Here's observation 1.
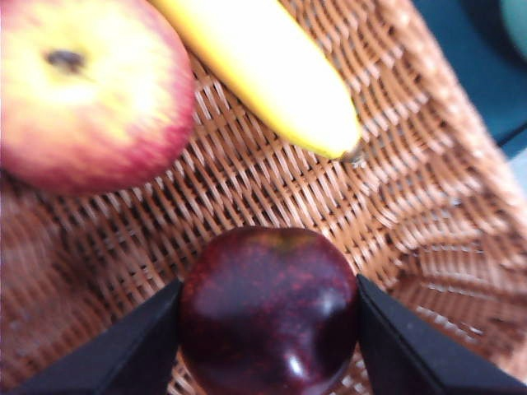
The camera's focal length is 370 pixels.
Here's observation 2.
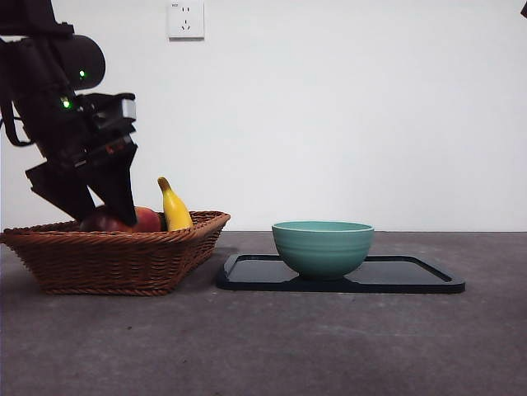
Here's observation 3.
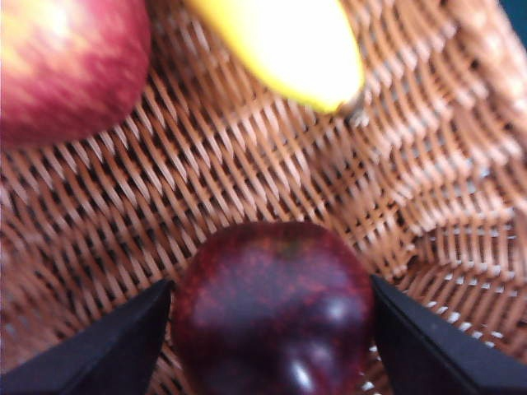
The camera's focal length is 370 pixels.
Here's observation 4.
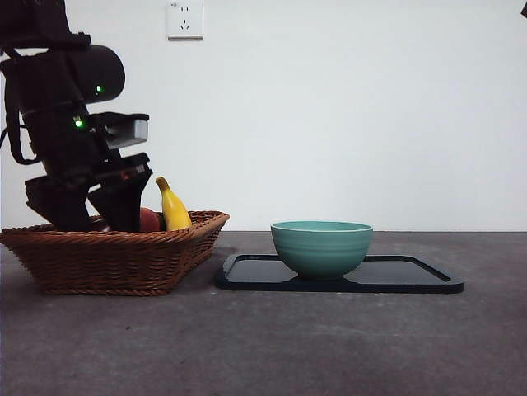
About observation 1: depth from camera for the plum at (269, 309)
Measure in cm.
Measured from the camera, the plum at (269, 309) is 9.5 centimetres away.
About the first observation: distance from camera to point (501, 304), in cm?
The picture puts point (501, 304) at a depth of 15.3 centimetres.
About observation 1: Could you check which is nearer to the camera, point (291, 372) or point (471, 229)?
Of point (291, 372) and point (471, 229), nearest the camera position is point (291, 372).
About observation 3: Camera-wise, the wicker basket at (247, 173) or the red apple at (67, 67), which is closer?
Measured from the camera, the closer of the wicker basket at (247, 173) and the red apple at (67, 67) is the red apple.
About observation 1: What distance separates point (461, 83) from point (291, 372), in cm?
The estimated distance from point (291, 372) to point (461, 83) is 19.2 centimetres.
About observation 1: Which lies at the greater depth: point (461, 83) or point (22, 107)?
Comparing point (22, 107) and point (461, 83), the more distant object is point (461, 83).
